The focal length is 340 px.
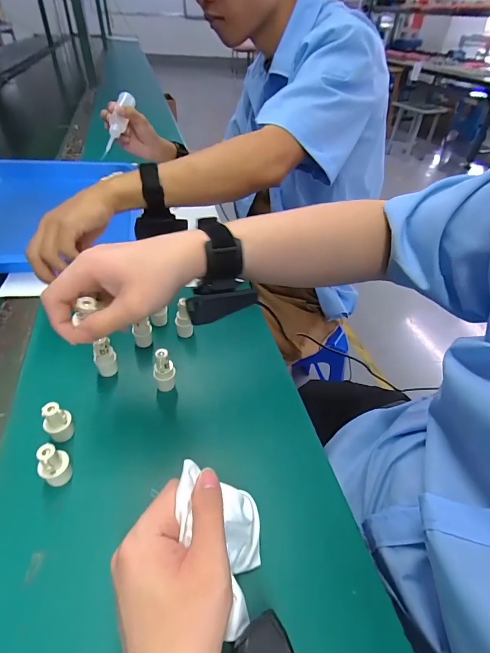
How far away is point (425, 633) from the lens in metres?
0.260

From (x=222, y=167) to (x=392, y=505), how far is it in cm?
41.8

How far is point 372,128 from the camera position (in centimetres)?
61.1

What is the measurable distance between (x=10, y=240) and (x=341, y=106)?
2.332ft

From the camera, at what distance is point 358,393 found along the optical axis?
563 mm

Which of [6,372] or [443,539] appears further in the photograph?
[6,372]

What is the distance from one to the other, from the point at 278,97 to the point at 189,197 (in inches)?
7.65

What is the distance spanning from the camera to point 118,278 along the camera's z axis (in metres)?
0.269

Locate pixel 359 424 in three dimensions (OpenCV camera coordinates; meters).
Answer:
(0.161, 0.139, 0.479)

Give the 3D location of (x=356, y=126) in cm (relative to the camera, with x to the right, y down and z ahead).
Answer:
(17.5, -31.2, 53.0)

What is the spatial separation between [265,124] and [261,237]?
24.2 cm

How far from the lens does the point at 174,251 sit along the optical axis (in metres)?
0.280

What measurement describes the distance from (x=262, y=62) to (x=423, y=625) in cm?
85.3

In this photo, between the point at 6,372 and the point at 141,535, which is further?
the point at 6,372

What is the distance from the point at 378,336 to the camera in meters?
1.420

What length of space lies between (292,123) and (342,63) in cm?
12.7

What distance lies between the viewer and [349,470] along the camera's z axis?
42.2cm

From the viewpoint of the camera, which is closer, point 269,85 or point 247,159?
point 247,159

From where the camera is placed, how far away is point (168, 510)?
227mm

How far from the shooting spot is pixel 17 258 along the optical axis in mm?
486

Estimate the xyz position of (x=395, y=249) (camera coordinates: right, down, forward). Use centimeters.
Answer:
(14.3, -7.3, 32.3)

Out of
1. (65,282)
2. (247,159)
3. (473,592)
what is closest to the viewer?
(473,592)

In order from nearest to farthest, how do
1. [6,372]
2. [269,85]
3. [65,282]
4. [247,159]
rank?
1. [65,282]
2. [6,372]
3. [247,159]
4. [269,85]
